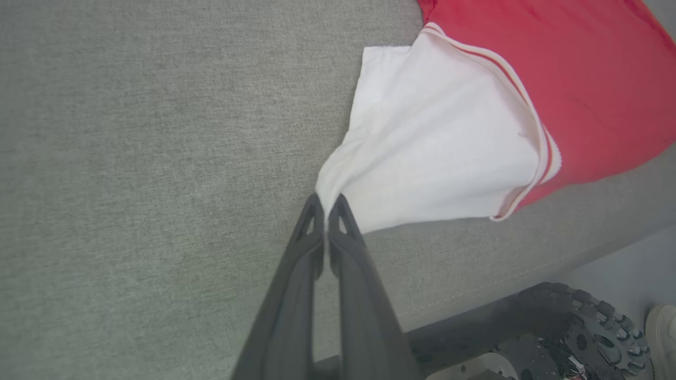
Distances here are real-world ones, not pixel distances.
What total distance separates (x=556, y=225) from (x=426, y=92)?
159 mm

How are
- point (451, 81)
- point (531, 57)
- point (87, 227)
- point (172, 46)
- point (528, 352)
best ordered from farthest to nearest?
point (528, 352), point (531, 57), point (451, 81), point (172, 46), point (87, 227)

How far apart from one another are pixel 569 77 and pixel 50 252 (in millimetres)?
377

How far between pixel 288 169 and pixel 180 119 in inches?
2.60

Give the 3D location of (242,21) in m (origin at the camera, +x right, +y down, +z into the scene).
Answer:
(-0.062, -0.103, 0.165)

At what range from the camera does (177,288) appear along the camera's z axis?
13.2cm

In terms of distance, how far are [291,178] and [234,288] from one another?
6.8 centimetres

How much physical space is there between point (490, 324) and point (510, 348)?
5.4 centimetres

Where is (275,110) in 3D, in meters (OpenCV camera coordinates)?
(-0.038, -0.043, 0.157)

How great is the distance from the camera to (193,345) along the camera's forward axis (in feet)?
0.438

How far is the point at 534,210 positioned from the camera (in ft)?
0.656

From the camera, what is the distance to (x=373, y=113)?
6.55 inches

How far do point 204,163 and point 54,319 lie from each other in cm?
10.5

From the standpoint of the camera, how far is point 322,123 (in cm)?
16.3

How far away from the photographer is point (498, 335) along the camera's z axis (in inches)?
16.51

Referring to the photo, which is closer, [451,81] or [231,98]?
[231,98]

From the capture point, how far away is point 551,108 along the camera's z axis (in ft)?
0.671

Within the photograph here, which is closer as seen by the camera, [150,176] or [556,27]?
[150,176]

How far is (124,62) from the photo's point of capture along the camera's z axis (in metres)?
0.145

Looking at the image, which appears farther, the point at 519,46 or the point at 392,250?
the point at 519,46

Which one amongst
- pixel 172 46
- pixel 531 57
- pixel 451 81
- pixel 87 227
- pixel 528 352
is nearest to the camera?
pixel 87 227

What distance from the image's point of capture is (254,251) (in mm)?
144

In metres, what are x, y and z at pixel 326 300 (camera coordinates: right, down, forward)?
(-0.007, 0.073, 0.157)
